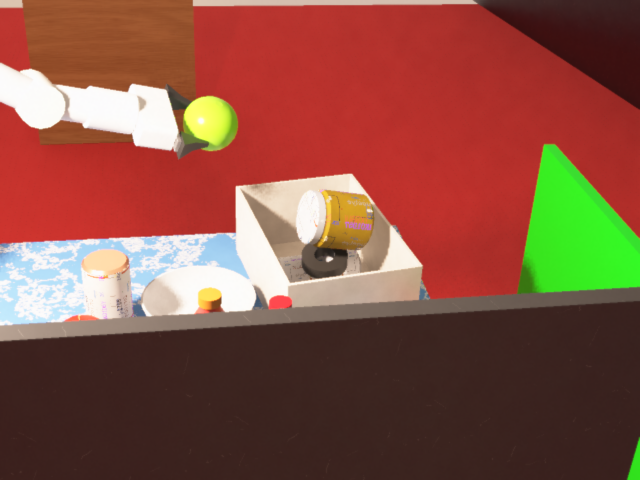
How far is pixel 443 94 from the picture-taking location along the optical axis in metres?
4.513

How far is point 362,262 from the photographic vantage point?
1.527 meters

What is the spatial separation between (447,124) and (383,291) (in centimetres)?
299.3

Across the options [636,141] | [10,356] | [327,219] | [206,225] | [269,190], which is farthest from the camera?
[636,141]

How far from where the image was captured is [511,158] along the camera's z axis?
3908 millimetres

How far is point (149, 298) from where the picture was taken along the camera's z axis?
1358 mm

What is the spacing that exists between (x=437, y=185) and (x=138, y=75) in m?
1.297

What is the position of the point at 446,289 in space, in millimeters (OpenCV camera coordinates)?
(417, 163, 3017)

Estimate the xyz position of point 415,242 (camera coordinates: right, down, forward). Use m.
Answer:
(0.341, 0.009, 3.270)

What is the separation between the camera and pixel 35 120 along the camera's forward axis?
1.250 meters

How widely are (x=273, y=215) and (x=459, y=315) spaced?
2.755 feet

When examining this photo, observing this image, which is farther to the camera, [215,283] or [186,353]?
[215,283]

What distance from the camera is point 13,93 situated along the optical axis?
1222mm

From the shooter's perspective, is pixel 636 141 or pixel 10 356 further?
pixel 636 141

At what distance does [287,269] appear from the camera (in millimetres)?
1412

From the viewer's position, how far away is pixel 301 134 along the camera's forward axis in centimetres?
403.4

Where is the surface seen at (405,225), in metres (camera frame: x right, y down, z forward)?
(0.315, -0.053, 3.373)

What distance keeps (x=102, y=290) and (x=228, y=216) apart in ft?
6.946

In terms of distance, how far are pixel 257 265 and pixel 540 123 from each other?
122.25 inches

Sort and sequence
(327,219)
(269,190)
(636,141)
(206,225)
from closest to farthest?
(327,219) < (269,190) < (206,225) < (636,141)

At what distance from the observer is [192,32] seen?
369.0cm

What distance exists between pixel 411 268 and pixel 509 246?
2048 mm

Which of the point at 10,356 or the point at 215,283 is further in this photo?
the point at 215,283
